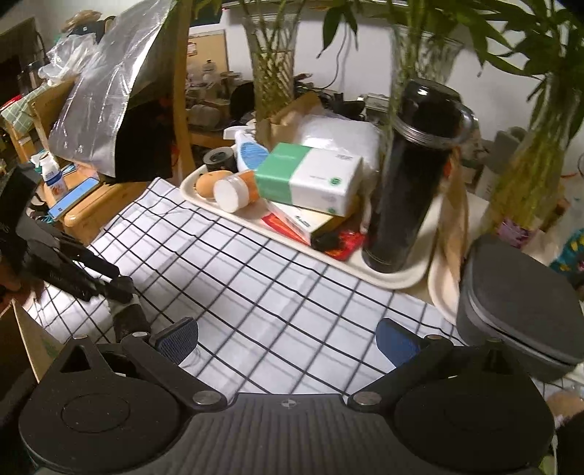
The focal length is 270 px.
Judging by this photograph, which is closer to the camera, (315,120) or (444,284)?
(444,284)

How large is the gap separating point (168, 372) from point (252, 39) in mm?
503

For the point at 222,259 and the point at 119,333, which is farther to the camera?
the point at 222,259

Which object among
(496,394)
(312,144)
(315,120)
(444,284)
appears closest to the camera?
(496,394)

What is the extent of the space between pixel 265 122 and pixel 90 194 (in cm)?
46.0

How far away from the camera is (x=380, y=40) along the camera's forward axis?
65.5 centimetres

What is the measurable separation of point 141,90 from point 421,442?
0.713m

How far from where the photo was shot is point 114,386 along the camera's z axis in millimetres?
49

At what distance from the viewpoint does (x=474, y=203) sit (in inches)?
17.18

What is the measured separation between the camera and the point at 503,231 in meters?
0.331

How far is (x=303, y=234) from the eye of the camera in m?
0.374

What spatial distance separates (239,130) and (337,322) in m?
0.447

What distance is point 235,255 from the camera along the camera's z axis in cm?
37.4

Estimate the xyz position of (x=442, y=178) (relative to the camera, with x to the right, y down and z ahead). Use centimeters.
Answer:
(15.7, -7.8, 24.1)

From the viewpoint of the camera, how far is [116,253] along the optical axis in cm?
38.0

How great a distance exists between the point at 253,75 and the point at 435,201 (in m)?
0.403

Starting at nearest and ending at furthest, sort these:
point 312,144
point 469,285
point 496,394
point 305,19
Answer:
point 496,394, point 469,285, point 312,144, point 305,19

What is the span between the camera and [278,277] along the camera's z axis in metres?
0.350

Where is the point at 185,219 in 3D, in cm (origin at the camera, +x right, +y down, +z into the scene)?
(-16.9, -5.8, 42.4)

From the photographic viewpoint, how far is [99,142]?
50.0 cm

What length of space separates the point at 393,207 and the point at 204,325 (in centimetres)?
25.4

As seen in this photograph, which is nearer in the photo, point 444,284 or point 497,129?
point 444,284

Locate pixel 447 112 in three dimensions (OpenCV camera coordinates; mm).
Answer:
(134, -120, 180)
